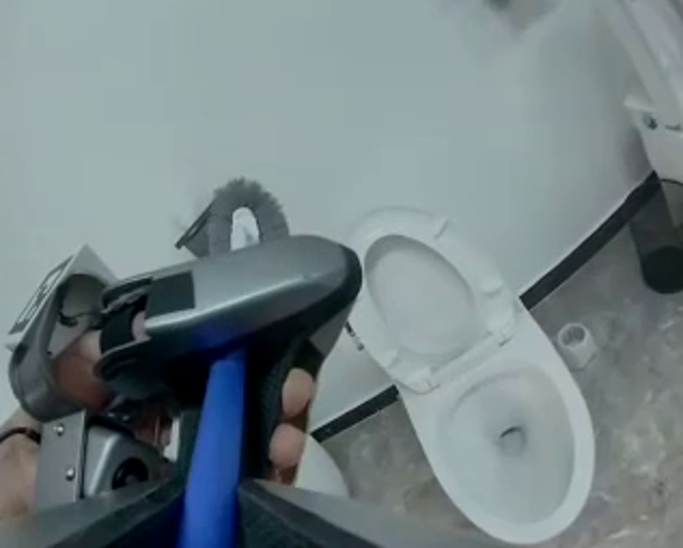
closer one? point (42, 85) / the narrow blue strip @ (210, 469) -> Between point (42, 85) and the narrow blue strip @ (210, 469), the lens is nearest to the narrow blue strip @ (210, 469).
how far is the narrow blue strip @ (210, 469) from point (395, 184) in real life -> Measured in 3D, the distance from point (395, 184) to the narrow blue strip @ (210, 469) is 104.3 centimetres.
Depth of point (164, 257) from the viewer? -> Relative to the camera, point (164, 257) sits at a depth of 97.3 centimetres.
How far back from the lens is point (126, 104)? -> Point (126, 104) is at a depth of 78.2 centimetres.
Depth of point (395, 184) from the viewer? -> From the lens, point (395, 184) is about 105.1 centimetres away.
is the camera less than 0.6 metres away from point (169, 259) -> no
